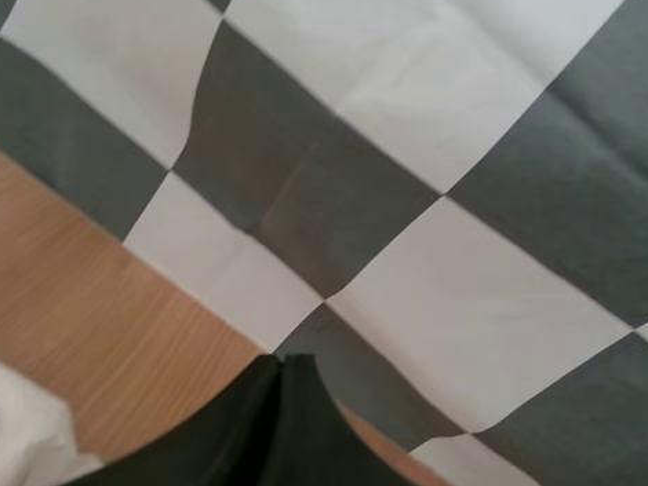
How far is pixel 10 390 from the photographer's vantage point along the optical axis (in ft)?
0.91

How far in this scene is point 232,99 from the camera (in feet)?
1.09

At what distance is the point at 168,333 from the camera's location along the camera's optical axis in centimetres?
43.0

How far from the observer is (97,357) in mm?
385

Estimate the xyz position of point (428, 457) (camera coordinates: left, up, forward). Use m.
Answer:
(-0.096, -0.198, 0.491)

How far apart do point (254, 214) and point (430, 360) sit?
0.17 meters

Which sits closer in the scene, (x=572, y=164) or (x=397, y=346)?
(x=572, y=164)

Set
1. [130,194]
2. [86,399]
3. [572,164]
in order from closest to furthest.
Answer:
[572,164]
[86,399]
[130,194]

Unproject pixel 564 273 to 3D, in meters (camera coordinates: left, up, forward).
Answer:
(-0.148, -0.019, 0.323)

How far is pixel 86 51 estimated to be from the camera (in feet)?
1.25

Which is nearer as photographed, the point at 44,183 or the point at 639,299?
the point at 639,299

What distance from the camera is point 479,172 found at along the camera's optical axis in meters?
0.30

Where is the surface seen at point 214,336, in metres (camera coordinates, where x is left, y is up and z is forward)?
(0.091, -0.078, 0.454)

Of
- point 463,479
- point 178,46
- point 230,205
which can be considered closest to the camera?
point 178,46

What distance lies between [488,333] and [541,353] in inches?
1.51

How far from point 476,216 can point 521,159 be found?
0.146 feet

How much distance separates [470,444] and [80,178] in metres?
0.39

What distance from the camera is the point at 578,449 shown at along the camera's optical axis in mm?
402

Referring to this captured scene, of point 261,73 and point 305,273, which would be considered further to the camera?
point 305,273

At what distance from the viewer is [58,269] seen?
410mm

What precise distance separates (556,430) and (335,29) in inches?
12.98

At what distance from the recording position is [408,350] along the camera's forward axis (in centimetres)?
40.6

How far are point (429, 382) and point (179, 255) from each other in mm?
227
